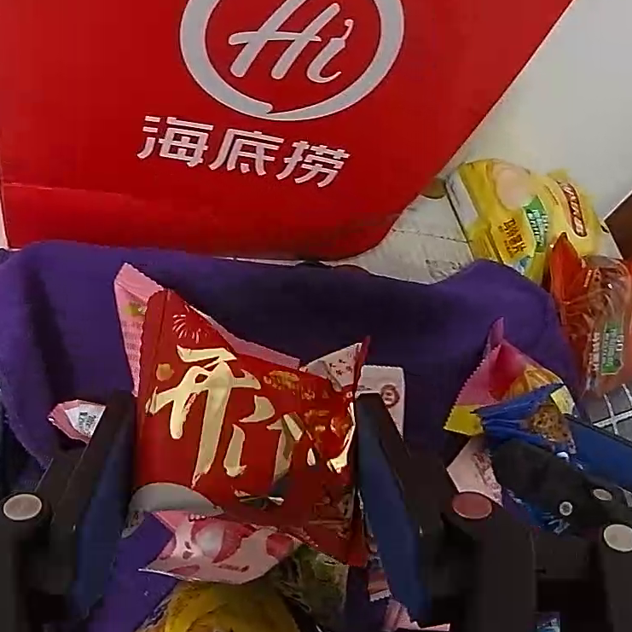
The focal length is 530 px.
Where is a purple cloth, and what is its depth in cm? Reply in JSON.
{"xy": [43, 313], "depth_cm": 22.6}
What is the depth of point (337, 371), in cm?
11.9
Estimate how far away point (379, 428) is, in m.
0.101
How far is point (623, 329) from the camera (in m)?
0.326
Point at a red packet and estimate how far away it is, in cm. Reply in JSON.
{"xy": [242, 436], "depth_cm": 10.1}
